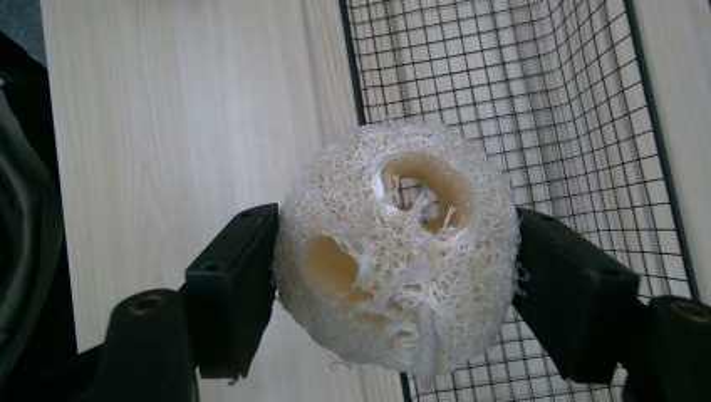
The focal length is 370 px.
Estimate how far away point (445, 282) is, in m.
0.078
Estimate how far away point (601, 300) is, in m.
0.065
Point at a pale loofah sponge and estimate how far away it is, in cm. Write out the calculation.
Pixel: (396, 283)
Edge pixels: (371, 363), (427, 123)
Apparent size = sqrt((427 - 371)**2 + (363 - 123)**2) = 246 px
Real size ~ 5.6 cm
Depth = focal length * real size / apparent size = 370 * 5.6 / 246 = 8.4 cm
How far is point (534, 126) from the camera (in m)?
0.261
